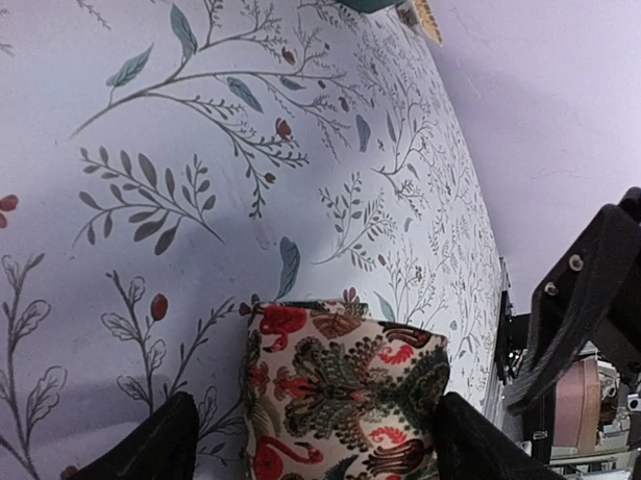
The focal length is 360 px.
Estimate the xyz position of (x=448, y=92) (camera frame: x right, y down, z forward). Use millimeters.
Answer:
(256, -293, 635)

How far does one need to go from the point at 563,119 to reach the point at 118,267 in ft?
2.406

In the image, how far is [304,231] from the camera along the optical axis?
16.3cm

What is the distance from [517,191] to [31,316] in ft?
2.486

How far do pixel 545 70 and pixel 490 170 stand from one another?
9.24 inches

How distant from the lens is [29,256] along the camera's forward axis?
0.069m

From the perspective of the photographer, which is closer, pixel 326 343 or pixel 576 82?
pixel 326 343

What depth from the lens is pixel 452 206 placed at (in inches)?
16.02

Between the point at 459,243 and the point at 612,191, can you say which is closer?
the point at 459,243

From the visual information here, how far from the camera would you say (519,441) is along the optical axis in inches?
26.13

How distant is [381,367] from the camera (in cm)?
8.7

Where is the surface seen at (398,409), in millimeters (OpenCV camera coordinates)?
(20, 44, 84)

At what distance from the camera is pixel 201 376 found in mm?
104

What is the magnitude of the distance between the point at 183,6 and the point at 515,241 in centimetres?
75.0

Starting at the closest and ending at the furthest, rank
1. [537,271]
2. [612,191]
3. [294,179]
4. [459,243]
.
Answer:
[294,179], [459,243], [612,191], [537,271]

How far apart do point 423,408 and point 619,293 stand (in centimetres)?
8.2

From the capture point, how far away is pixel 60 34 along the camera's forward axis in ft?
0.259

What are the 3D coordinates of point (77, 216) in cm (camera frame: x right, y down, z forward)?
(-6.6, -0.6, 8.2)

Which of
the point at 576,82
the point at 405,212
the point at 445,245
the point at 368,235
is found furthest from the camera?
the point at 576,82

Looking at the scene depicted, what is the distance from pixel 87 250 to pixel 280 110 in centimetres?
11.6

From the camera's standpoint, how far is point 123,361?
8.4 centimetres

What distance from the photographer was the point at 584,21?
0.445m

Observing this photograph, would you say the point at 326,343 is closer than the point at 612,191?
Yes
